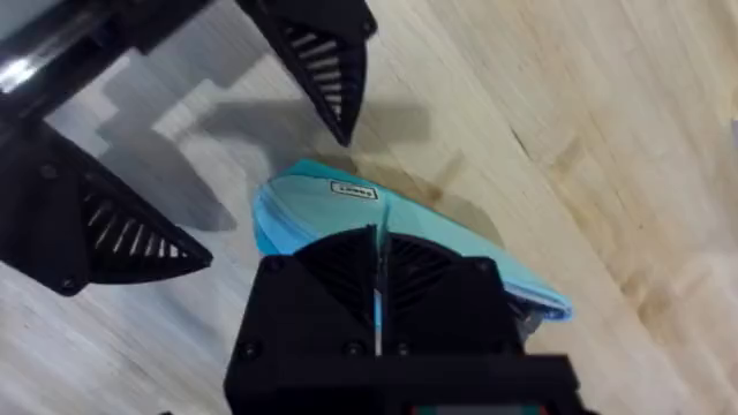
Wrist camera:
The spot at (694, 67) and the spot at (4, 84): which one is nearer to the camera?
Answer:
The spot at (4, 84) sits closer.
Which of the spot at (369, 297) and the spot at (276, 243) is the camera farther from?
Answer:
the spot at (276, 243)
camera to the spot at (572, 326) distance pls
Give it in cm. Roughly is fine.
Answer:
About 40 centimetres from the camera.
